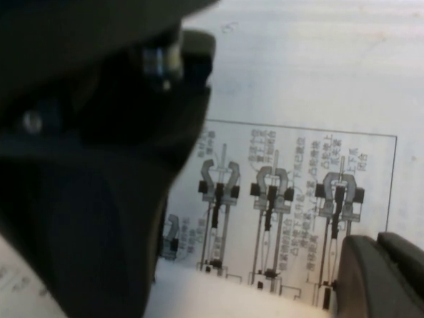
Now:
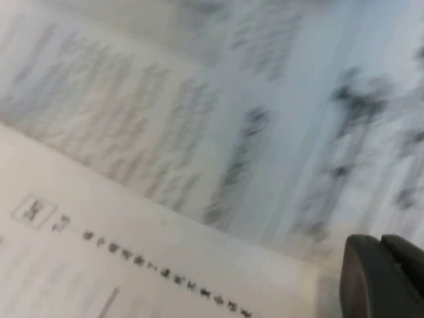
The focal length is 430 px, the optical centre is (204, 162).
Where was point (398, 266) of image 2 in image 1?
on the gripper
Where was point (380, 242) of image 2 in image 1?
on the gripper
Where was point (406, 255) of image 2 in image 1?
on the gripper
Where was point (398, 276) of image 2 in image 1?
on the gripper
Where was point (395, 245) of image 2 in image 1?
on the gripper
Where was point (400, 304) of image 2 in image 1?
on the gripper
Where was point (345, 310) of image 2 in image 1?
on the gripper
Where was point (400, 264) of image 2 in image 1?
on the gripper
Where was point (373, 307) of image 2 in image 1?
on the gripper
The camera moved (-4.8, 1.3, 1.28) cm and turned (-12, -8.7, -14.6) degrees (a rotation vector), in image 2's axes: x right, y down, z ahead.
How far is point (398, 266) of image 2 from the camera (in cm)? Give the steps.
In image 1: it moves with the camera, so can't triangulate
Depth ≈ 9.4 cm
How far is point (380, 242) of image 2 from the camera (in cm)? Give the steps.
In image 1: it moves with the camera, so can't triangulate
Depth ≈ 10.7 cm
